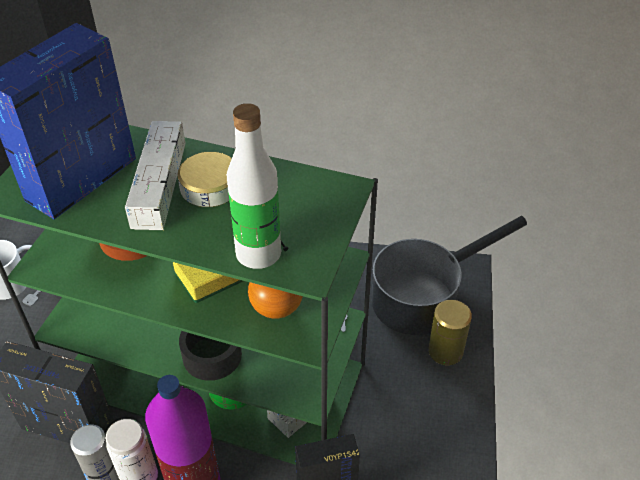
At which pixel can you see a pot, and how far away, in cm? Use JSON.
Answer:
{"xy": [422, 278], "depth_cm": 162.0}

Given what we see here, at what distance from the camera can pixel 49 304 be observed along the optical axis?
62.23 inches

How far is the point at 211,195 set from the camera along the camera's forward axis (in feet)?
3.53

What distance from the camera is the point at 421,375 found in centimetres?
146.6

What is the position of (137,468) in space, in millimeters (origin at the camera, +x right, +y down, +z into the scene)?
(-289, 362, 1248)

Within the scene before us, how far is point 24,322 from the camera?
1.29 meters

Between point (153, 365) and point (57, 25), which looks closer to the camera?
point (153, 365)

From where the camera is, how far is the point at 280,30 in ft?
12.40

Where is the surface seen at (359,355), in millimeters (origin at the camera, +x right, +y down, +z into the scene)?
(75, 219, 1496)

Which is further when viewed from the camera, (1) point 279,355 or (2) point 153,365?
(2) point 153,365

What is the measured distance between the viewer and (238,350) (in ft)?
4.16

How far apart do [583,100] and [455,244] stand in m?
1.07

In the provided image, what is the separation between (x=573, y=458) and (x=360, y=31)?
228.2 centimetres

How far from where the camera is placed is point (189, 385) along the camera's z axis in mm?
1265

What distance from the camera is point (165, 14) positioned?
387.8cm

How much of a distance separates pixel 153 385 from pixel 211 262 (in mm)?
506

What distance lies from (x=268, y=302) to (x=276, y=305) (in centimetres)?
1.2

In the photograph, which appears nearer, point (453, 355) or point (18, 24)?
point (453, 355)
